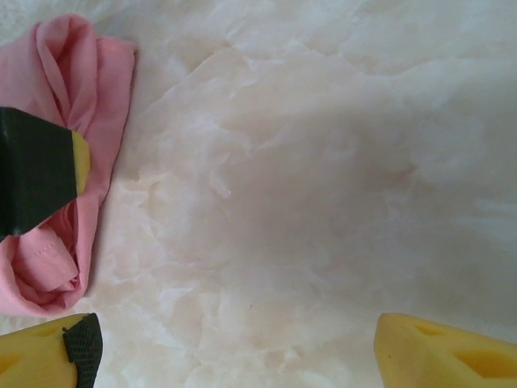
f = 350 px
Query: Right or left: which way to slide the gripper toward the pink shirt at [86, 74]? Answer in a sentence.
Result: With the gripper as reference, the pink shirt at [86, 74] sits to the left.
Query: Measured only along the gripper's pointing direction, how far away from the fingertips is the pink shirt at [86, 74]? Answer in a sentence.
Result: The along-axis distance from the fingertips to the pink shirt at [86, 74] works out to 7.0 inches.
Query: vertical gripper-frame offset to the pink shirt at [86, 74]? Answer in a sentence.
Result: In end-effector coordinates, the vertical delta from the gripper's pointing axis to the pink shirt at [86, 74] is 1.9 inches up.
